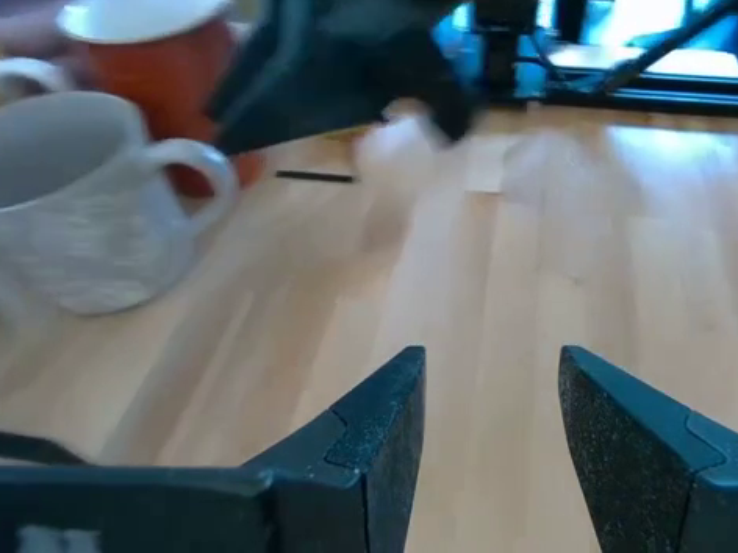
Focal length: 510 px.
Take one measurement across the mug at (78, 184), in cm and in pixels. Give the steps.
Actual span: about 12.8 cm
Edges: (19, 275), (131, 103)
Apparent span = sqrt((131 - 19)^2 + (275 - 103)^2) = 205 px
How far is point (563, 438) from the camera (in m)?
0.40
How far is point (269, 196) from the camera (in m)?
0.60
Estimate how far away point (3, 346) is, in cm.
39.0
